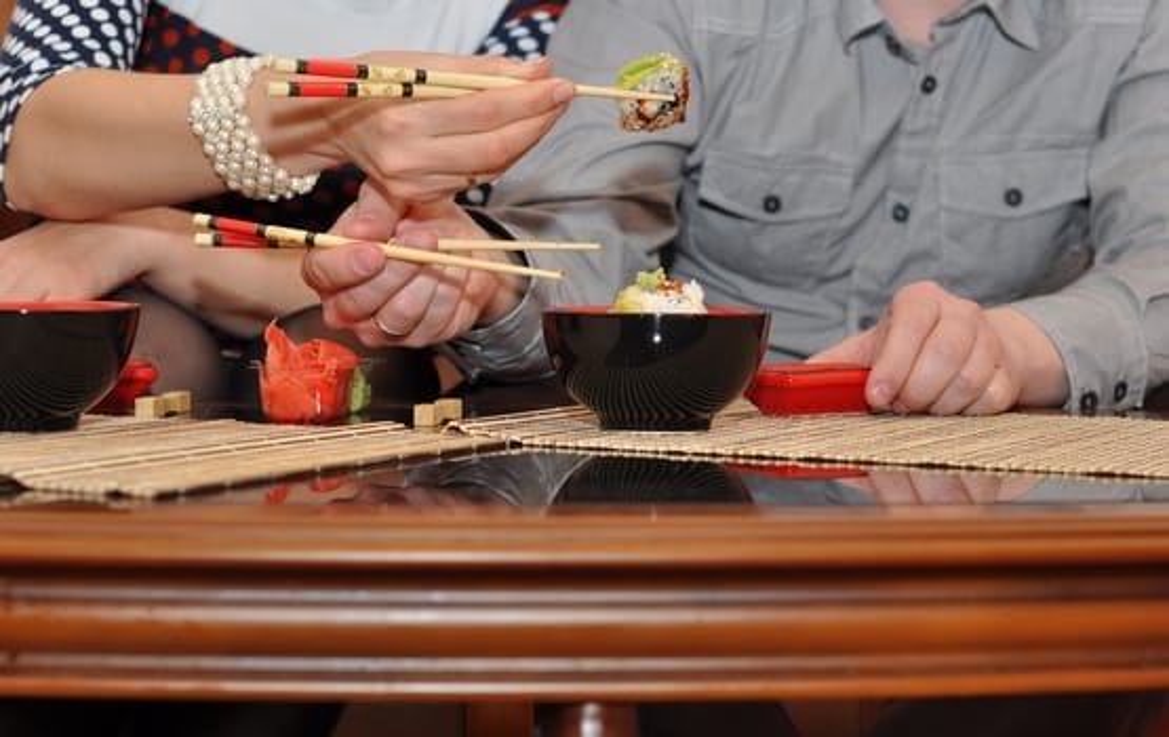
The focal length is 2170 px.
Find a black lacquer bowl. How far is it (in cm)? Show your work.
Position in the image: (656, 363)
Edge pixels: (552, 363), (761, 361)
Apparent size = sqrt((761 - 552)**2 + (363 - 361)**2) = 209 px
True size ~ 10.0 cm
Distance from the camera = focal length * true size / apparent size = 2170 * 10.0 / 209 = 103.8 cm
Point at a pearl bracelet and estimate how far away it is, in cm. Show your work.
Position in the image: (239, 133)
Edge pixels: (207, 68), (272, 201)
Apparent size = sqrt((272 - 207)**2 + (201 - 68)**2) = 148 px
True size ~ 7.9 cm
Distance from the camera = focal length * true size / apparent size = 2170 * 7.9 / 148 = 115.8 cm
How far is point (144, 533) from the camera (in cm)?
75.8
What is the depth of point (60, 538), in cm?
75.6
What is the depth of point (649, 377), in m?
1.038
